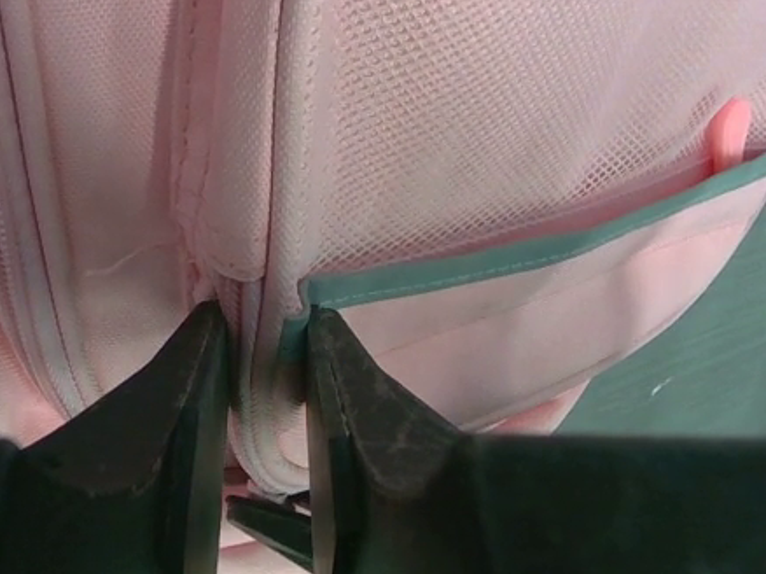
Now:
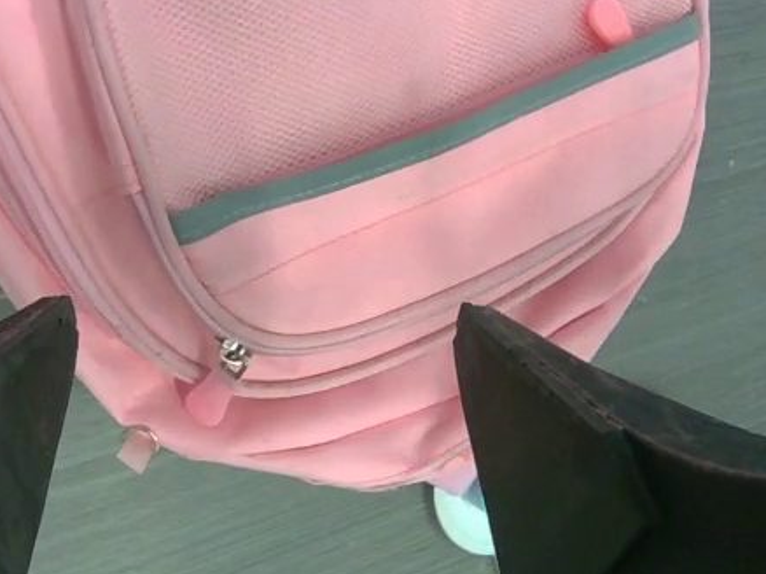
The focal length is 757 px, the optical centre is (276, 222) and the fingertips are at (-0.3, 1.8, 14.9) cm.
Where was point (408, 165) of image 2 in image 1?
[523, 271]
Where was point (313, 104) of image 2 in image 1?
[471, 171]
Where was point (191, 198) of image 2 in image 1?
[318, 266]
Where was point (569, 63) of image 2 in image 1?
[686, 179]
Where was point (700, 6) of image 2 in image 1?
out of view
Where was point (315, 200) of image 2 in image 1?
[428, 295]
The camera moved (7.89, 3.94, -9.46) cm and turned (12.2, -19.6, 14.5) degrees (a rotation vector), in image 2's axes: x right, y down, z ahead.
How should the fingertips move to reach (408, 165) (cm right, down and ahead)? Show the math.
Match in image 1: (523, 271)
Lens distortion: small
Without the rotation = (523, 271) rotated by (-12.2, 19.6, -14.5) degrees = (902, 347)
Parallax in x = 902 - 408 = 494 px
Pixels from centre = 902 - 276 = 626 px
Depth = (focal length × move right - pixels from centre × move ahead) / parallax = (757 × 7.89 - 626 × (-9.46)) / 494 = (5972.73 - (-5921.96)) / 494 = 11894.69 / 494 = 24.1 cm
Right of the camera = (x - centre x) × depth / focal length = (408 - 276) × 24.1 / 757 = 4.2 cm
Down from the camera = (y - centre y) × depth / focal length = (165 - 222) × 24.1 / 757 = -1.8 cm
Offset = (right, down, depth) - fingertips = (4.2, -1.8, 24.1) - (-0.3, 1.8, 14.9) = (4.5, -3.6, 9.2) cm
Between the fingers? no
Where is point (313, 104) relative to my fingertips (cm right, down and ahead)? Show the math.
Match in image 1: (471, 171)
Lens distortion: small
Without the rotation = (471, 171) rotated by (-12.2, 19.6, -14.5) degrees = (784, 246)
Parallax in x = 784 - 313 = 471 px
Pixels from centre = 784 - 276 = 508 px
Depth = (focal length × move right - pixels from centre × move ahead) / parallax = (757 × 7.89 - 508 × (-9.46)) / 471 = (5972.73 - (-4805.68)) / 471 = 10778.41 / 471 = 22.9 cm
Right of the camera = (x - centre x) × depth / focal length = (313 - 276) × 22.9 / 757 = 1.1 cm
Down from the camera = (y - centre y) × depth / focal length = (104 - 222) × 22.9 / 757 = -3.6 cm
Offset = (right, down, depth) - fingertips = (1.1, -3.6, 22.9) - (-0.3, 1.8, 14.9) = (1.4, -5.4, 8.0) cm
Between the fingers? no
